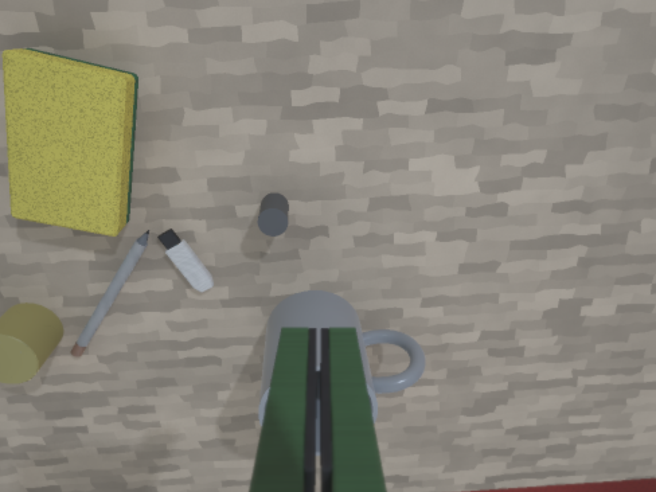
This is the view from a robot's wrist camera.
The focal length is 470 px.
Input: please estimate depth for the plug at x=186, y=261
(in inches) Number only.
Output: 12.1
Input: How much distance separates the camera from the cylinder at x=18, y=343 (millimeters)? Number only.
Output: 290
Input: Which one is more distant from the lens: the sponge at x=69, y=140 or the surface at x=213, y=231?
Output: surface at x=213, y=231
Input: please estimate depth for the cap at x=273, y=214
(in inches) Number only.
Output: 10.8
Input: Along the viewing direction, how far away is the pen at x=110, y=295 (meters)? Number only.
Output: 0.313
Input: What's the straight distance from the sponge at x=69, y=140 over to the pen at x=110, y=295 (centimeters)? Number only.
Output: 10.9
